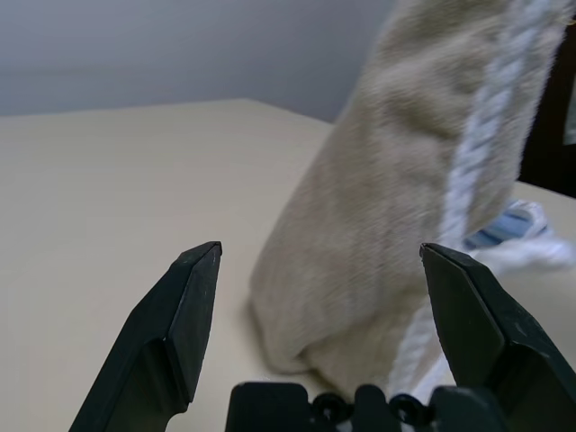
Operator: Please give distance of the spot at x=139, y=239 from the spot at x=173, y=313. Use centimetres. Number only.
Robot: 33.0
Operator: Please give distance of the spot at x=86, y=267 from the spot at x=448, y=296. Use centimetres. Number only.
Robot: 33.2
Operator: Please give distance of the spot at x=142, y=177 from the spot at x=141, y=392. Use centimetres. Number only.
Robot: 50.7
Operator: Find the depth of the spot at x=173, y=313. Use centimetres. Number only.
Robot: 7.8
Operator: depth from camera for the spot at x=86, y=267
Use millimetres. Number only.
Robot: 332
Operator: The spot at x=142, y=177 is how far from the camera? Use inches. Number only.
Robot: 20.8
